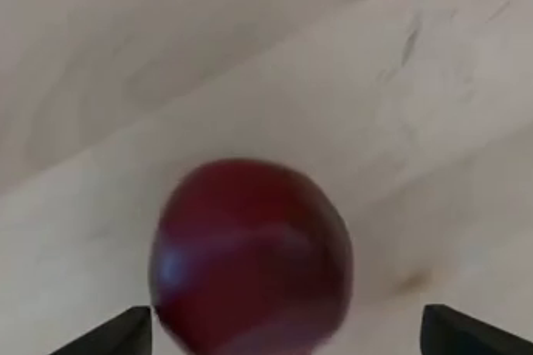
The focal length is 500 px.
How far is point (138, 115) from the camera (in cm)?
13.2
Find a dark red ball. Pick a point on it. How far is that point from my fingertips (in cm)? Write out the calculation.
Where the fingertips would meet: pixel (284, 326), depth ~ 10.9 cm
Dark red ball: pixel (253, 262), depth ~ 10.2 cm
Ahead = object depth - fingertip depth = 10.2 - 10.9 = -0.7 cm
Right of the fingertips ~ -0.7 cm
Down from the fingertips ~ -1.4 cm
Total distance = sqrt(ahead**2 + right**2 + down**2) = sqrt((-0.7)**2 + (-0.7)**2 + (-1.4)**2) = 1.7 cm
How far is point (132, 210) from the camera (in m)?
0.14
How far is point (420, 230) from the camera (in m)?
0.14
